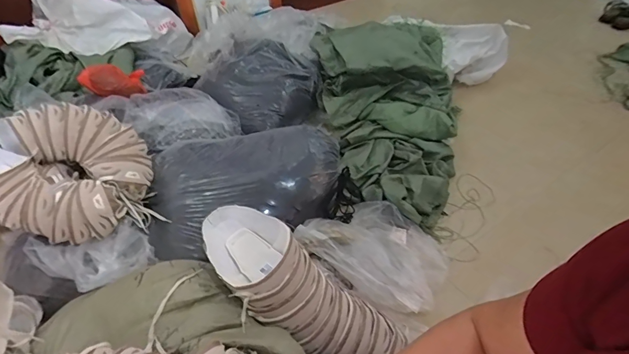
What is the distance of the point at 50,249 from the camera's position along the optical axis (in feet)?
3.02

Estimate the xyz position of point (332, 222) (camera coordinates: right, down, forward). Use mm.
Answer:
(49, 126, 1024)

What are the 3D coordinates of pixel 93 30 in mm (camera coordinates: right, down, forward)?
(-977, -650, 1628)

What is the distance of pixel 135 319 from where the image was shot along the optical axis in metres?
0.70

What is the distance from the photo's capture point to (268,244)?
79.5cm

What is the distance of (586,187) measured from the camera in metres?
1.22

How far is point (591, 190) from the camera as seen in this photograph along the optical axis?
3.939ft

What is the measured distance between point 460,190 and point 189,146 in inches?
34.79

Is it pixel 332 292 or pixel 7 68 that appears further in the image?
pixel 7 68

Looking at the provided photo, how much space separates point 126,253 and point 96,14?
122.1 centimetres

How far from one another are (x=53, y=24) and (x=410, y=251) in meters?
1.76

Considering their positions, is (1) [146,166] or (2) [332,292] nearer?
(2) [332,292]

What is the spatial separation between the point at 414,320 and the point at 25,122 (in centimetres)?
110.0

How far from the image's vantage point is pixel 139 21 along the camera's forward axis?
164.7 cm

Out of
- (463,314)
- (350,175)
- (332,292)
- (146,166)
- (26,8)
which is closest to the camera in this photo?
(463,314)

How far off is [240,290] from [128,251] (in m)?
0.42

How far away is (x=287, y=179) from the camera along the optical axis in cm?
104.4

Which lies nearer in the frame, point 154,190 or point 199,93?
point 154,190

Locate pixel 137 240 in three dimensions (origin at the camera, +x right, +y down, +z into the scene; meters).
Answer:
(-0.451, 0.162, 0.936)

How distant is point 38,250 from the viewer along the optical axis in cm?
92.2

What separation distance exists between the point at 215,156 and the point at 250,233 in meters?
0.40

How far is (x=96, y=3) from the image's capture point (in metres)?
1.56

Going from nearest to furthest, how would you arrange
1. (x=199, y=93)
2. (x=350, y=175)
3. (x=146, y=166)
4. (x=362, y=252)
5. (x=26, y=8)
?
(x=362, y=252), (x=146, y=166), (x=350, y=175), (x=199, y=93), (x=26, y=8)
